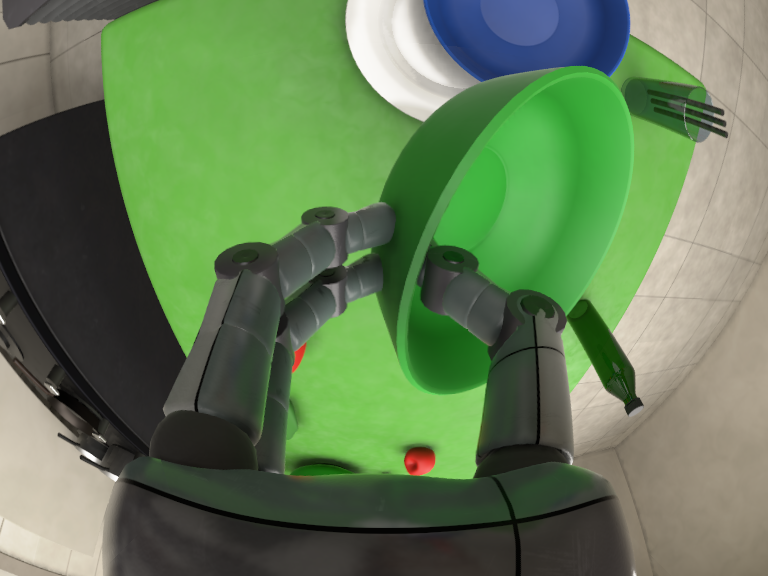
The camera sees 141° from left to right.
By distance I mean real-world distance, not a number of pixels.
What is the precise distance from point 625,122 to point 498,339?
153 mm

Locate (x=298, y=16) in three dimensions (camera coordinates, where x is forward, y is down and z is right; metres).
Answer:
(0.256, -0.315, -0.099)

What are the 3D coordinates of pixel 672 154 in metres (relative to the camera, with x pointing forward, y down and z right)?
(0.330, -0.224, 0.485)

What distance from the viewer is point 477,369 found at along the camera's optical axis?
0.20 m

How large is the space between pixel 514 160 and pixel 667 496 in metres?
4.65

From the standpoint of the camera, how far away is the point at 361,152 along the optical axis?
36.6cm

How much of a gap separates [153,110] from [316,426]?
0.79 m

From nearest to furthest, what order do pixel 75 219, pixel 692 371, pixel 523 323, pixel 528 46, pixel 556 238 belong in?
pixel 523 323, pixel 556 238, pixel 528 46, pixel 75 219, pixel 692 371

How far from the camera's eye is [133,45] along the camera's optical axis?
0.777ft

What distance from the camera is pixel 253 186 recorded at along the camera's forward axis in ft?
1.27

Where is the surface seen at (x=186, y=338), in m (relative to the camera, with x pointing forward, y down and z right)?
(0.572, 0.108, -0.423)

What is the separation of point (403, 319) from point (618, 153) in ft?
0.59

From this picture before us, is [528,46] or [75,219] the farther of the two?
[75,219]

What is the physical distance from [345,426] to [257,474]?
81.5 centimetres

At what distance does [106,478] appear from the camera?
1.09 meters

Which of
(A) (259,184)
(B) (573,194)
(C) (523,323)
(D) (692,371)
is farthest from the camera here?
(D) (692,371)

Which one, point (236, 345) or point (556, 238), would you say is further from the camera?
point (556, 238)

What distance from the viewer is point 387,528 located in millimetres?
25

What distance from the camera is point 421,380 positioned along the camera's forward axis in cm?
14.7

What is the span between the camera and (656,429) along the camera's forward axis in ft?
8.53

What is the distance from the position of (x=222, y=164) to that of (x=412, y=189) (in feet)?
1.23

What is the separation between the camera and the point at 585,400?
227.7 centimetres

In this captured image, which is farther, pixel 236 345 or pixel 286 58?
pixel 286 58
